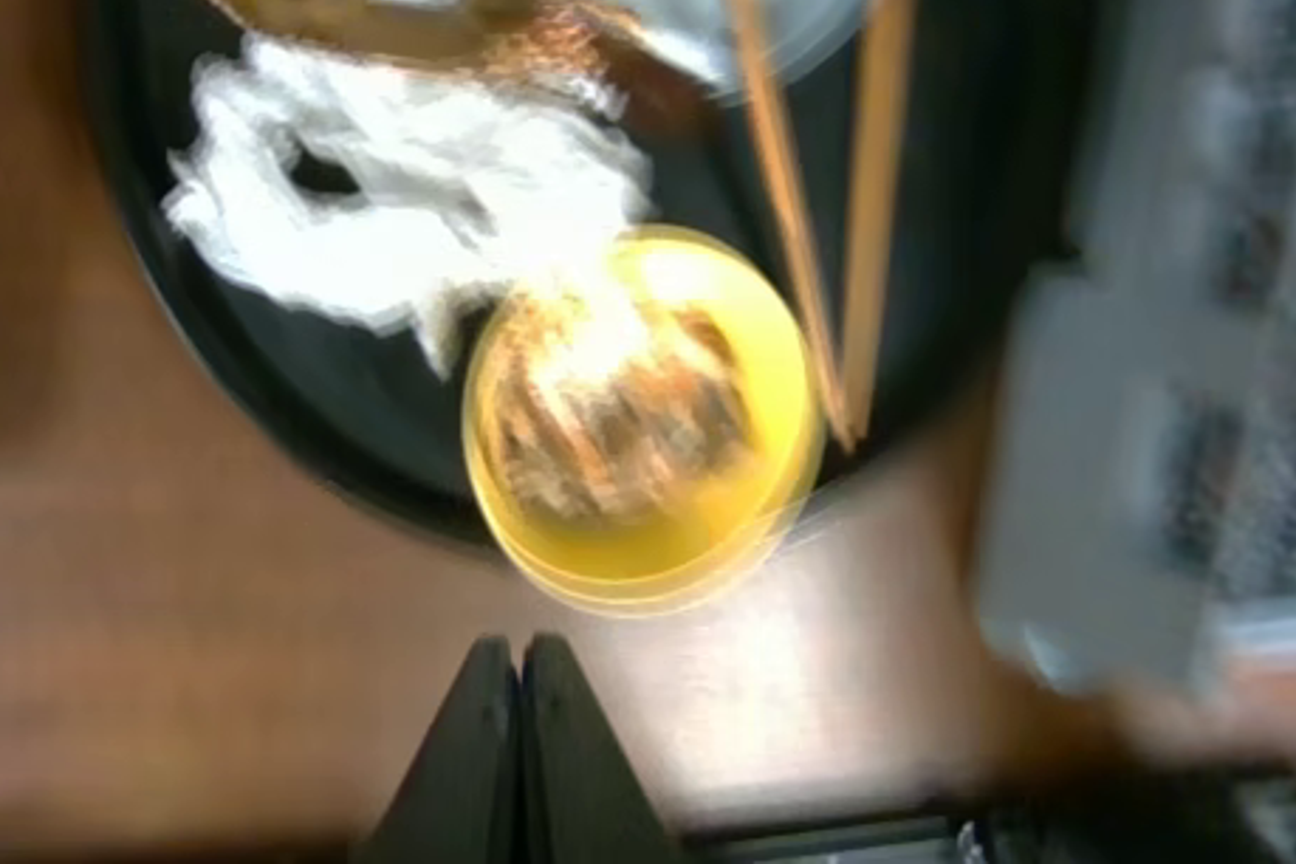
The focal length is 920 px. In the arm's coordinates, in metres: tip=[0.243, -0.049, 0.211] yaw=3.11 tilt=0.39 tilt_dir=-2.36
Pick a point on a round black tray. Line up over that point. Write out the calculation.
Round black tray: at (337, 385)
Where the gripper would land: (346, 347)
Offset right in the picture ≈ -0.004 m
Offset up in the picture ≈ -0.013 m
Picture right, in the arm's axes = (cos(yaw), sin(yaw)) = (cos(3.11), sin(3.11)) = (-1.000, 0.032)
Picture up, in the arm's axes = (-sin(yaw), cos(yaw)) = (-0.032, -1.000)
Move = offset right × picture right + offset up × picture up = -0.004 × (-1.000, 0.032) + (-0.013) × (-0.032, -1.000) = (0.004, 0.013) m
Goal = tip + move = (0.243, -0.049) + (0.004, 0.013) = (0.247, -0.036) m
Length of the move = √(0.004² + 0.013²) = 0.014 m
Lined up before moving (within 0.02 m)? 0.014 < 0.02, so yes
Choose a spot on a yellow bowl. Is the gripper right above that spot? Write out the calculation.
Yellow bowl: at (650, 557)
Where the gripper would land: (346, 347)
Offset right in the picture ≈ 0.101 m
Offset up in the picture ≈ -0.075 m
Picture right, in the arm's axes = (cos(yaw), sin(yaw)) = (cos(3.11), sin(3.11)) = (-1.000, 0.032)
Picture up, in the arm's axes = (-sin(yaw), cos(yaw)) = (-0.032, -1.000)
Move = offset right × picture right + offset up × picture up = 0.101 × (-1.000, 0.032) + (-0.075) × (-0.032, -1.000) = (-0.099, 0.078) m
Goal = tip + move = (0.243, -0.049) + (-0.099, 0.078) = (0.144, 0.029) m
Length of the move = √((-0.099)² + 0.078²) = 0.126 m
Lined up (within 0.02 m)? 0.126 ≥ 0.02, so no
